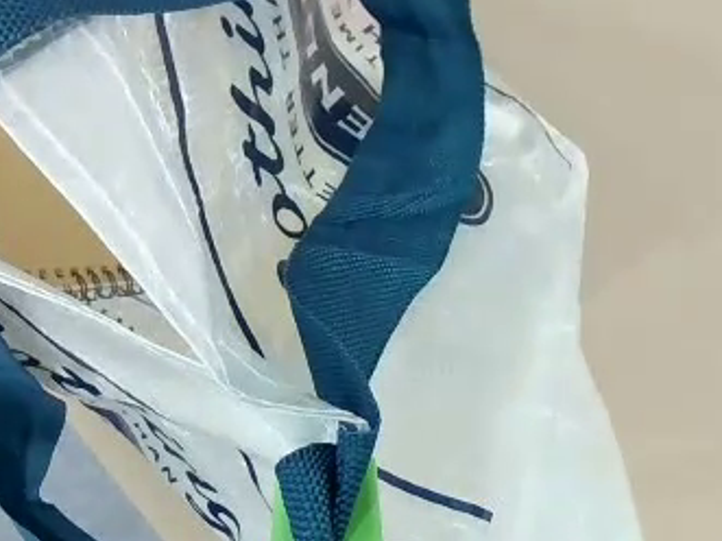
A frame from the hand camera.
<question>What depth does the camera see the spot at (631, 190) at? Round it.</question>
<answer>approximately 15 inches</answer>
<question>What's the depth to the spot at (598, 25)? Round it.</question>
<answer>approximately 14 inches</answer>
<question>Can you measure the spot at (686, 450) to the spot at (668, 238)? Round it.</question>
<answer>approximately 5 inches</answer>
